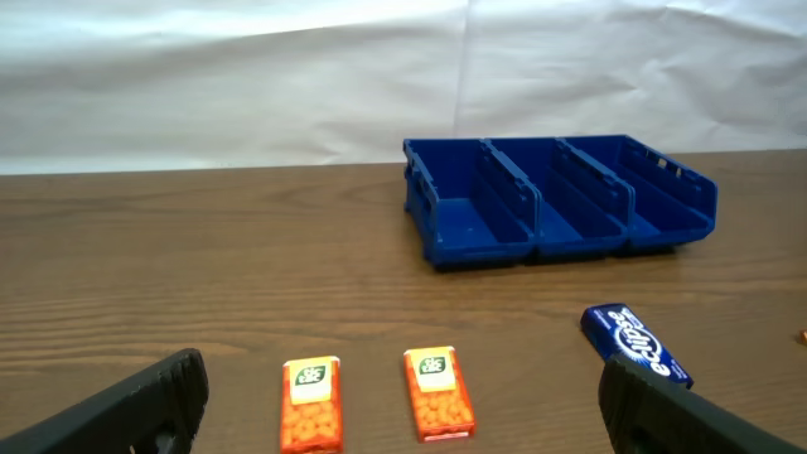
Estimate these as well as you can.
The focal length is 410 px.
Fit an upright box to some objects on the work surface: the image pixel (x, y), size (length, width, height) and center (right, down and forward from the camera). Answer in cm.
orange tic tac box: [441, 406]; [6.0, 3.6, 1.6]; [2.3, 11.3, 27.8] cm

